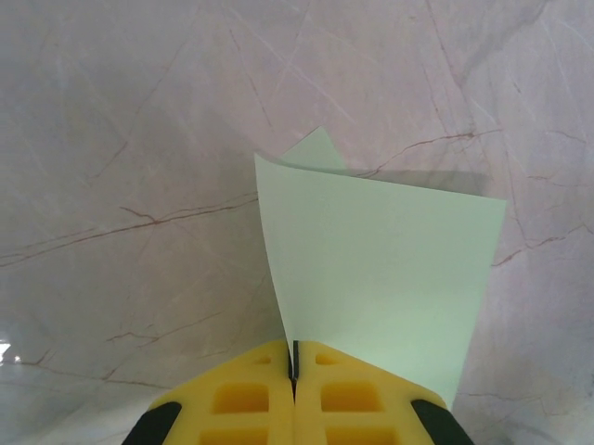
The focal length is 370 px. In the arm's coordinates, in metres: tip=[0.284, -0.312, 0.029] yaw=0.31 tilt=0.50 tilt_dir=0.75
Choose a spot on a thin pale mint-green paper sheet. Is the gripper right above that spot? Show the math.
Thin pale mint-green paper sheet: pixel (380, 264)
Where the gripper would land: (276, 339)
Gap right in the image ≈ 0.036 m
Gap up in the image ≈ 0.017 m
Image right, in the arm's axes = (cos(yaw), sin(yaw)) = (cos(0.31), sin(0.31)) = (0.952, 0.305)
Image up, in the arm's axes = (-sin(yaw), cos(yaw)) = (-0.305, 0.952)
Move = gap right × image right + gap up × image up = 0.036 × (0.952, 0.305) + 0.017 × (-0.305, 0.952) = (0.029, 0.027) m
New position = tip + move = (0.284, -0.312) + (0.029, 0.027) = (0.313, -0.285) m
Length of the move = √(0.029² + 0.027²) = 0.040 m
Lined up (within 0.02 m)? 0.040 ≥ 0.02, so no
